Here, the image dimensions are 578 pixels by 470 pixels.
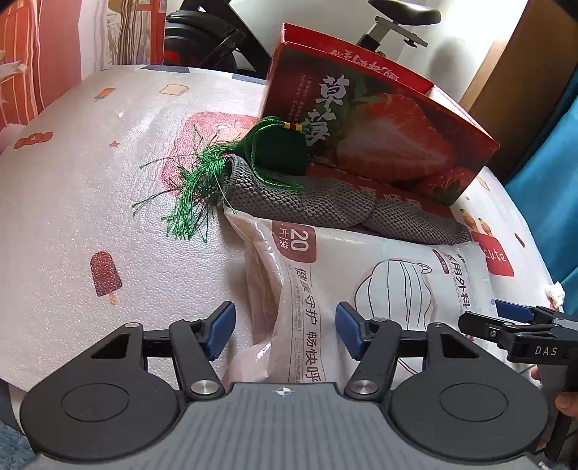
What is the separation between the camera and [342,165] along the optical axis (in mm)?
313

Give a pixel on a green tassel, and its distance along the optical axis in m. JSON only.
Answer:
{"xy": [191, 191], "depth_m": 0.226}

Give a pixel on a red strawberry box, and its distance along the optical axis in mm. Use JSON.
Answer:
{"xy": [379, 122], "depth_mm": 263}

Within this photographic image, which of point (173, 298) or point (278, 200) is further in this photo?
point (278, 200)

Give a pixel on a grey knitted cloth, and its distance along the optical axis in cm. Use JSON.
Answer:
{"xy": [325, 206], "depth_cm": 23.5}

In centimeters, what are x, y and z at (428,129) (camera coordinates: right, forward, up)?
(16.7, 26.2, 13.2)

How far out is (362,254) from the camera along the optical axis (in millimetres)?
192

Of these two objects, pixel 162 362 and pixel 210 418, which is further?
pixel 162 362

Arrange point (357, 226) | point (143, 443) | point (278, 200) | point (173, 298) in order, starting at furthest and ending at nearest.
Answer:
point (357, 226) → point (278, 200) → point (173, 298) → point (143, 443)

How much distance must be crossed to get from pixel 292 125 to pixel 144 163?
15.0 cm

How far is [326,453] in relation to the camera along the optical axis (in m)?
0.039

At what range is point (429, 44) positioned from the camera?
720 mm

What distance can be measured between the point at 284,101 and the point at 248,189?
11.7 centimetres

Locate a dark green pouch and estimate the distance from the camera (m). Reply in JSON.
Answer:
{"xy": [276, 150], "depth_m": 0.233}

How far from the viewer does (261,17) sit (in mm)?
826

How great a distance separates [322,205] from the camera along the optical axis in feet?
0.768

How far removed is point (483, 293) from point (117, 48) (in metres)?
0.772

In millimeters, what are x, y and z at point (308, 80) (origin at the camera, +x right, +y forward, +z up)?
(23, 230, 160)

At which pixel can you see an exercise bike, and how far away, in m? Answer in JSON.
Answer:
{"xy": [393, 25], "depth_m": 0.628}

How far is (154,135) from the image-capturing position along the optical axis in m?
0.268

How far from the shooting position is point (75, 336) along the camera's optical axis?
129 mm

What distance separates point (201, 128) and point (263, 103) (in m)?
0.086

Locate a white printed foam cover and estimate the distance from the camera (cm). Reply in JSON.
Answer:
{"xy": [90, 180], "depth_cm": 20.5}
